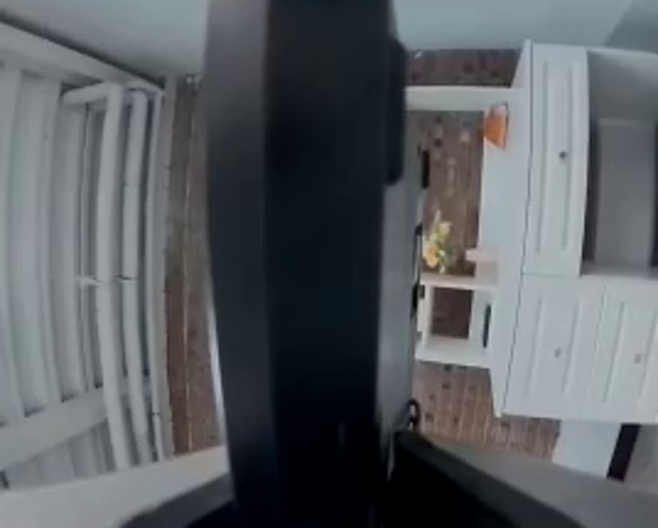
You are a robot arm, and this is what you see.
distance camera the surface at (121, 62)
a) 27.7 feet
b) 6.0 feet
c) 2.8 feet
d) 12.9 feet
b)
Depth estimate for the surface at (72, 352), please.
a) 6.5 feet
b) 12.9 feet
a)
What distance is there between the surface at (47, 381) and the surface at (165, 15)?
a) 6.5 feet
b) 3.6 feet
a)
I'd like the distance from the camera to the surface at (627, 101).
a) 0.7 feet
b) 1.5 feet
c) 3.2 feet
c)
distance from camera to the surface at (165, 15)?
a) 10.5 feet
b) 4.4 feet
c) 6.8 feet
b)
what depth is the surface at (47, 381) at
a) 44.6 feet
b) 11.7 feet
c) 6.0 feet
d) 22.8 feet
c)
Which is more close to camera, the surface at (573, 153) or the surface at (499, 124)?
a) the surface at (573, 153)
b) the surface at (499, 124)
a)
